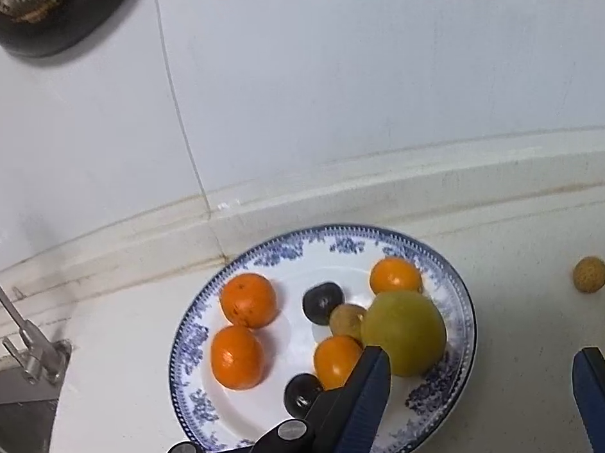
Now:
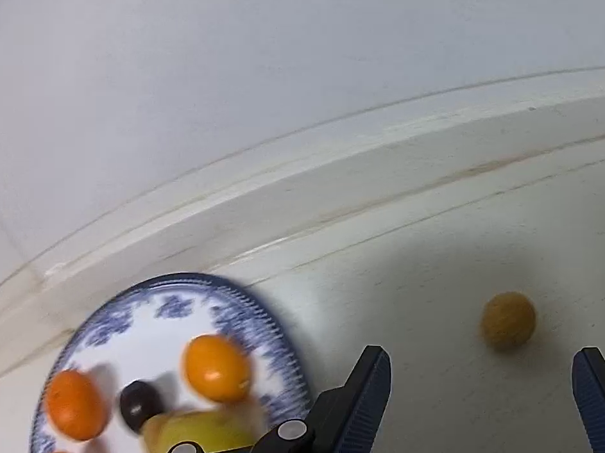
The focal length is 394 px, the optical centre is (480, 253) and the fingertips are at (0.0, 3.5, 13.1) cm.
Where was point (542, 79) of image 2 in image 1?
out of view
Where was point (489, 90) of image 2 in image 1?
[580, 134]
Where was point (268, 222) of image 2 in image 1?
[422, 200]
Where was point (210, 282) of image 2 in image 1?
[380, 232]
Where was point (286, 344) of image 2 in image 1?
[450, 272]
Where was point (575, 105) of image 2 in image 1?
out of view
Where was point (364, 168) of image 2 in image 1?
[494, 175]
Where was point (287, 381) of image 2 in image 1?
[449, 294]
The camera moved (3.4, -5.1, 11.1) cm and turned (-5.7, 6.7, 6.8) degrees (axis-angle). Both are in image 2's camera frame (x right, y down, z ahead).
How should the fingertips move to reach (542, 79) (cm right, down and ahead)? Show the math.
Same point in image 1: out of view, so can't triangulate
Depth ≈ 27.2 cm
Right of the camera ≈ 4.6 cm
Down from the camera ≈ -13.1 cm
From the fingertips = (right, down, depth) - fingertips = (4.6, -13.1, 27.2) - (0.0, 3.5, 13.1) = (4.6, -16.6, 14.1) cm
Between the fingers? no
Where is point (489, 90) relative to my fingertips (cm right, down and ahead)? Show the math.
Same point in image 1: (580, 134)
Lens distortion: too large to triangulate
Depth ≈ 25.6 cm
Right of the camera ≈ 0.6 cm
Down from the camera ≈ -11.3 cm
From the fingertips = (right, down, depth) - fingertips = (0.6, -11.3, 25.6) - (0.0, 3.5, 13.1) = (0.6, -14.8, 12.5) cm
Between the fingers? no
